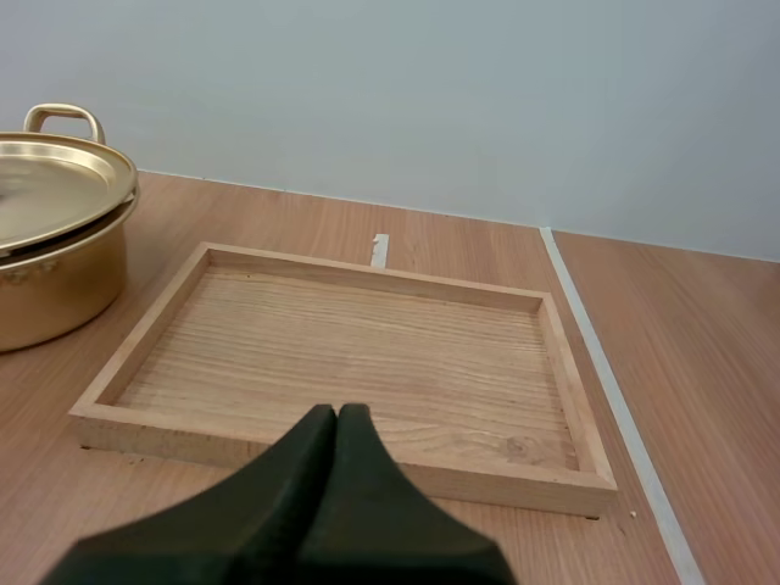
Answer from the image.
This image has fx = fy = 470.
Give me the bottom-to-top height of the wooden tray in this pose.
approximately 1.0 in

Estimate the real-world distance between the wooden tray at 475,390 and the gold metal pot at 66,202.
approximately 10.3 in

